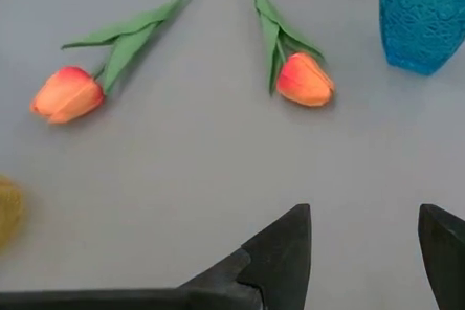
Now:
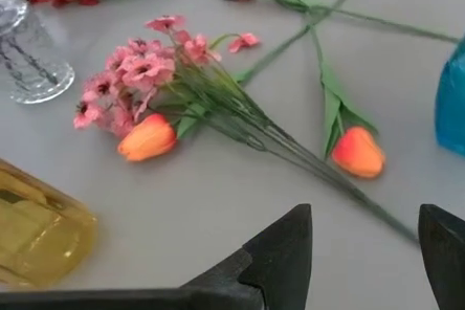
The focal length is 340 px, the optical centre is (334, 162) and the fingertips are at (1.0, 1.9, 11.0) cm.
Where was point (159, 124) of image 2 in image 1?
[80, 80]
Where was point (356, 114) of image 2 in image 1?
[297, 39]
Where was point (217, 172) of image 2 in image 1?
[156, 122]
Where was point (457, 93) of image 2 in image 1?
[399, 1]
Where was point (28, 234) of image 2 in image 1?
out of view
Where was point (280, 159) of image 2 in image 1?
[223, 100]
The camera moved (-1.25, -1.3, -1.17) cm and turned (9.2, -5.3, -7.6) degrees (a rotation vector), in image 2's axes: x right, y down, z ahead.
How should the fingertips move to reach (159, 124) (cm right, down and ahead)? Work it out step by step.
Same point in image 1: (80, 80)
Lens distortion: small, but the shift is too small to rely on once the turn is undone
Estimated depth ≈ 28.6 cm
Right of the camera = (x − centre x) × depth / focal length = (159 − 334) × 28.6 / 340 = -14.7 cm
Down from the camera = (y − centre y) × depth / focal length = (124 − 162) × 28.6 / 340 = -3.2 cm
Offset = (right, down, depth) − fingertips = (-14.7, -3.2, 28.6) − (1.0, 1.9, 11.0) = (-15.7, -5.1, 17.6) cm
Between the fingers? no
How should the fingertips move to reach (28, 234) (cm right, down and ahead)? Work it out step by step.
Same point in image 1: out of view, so can't triangulate
Estimated depth ≈ 20.9 cm
Right of the camera ≈ -19.0 cm
Down from the camera ≈ 4.4 cm
Offset = (right, down, depth) − fingertips = (-19.0, 4.4, 20.9) − (1.0, 1.9, 11.0) = (-20.0, 2.5, 9.9) cm
Between the fingers? no
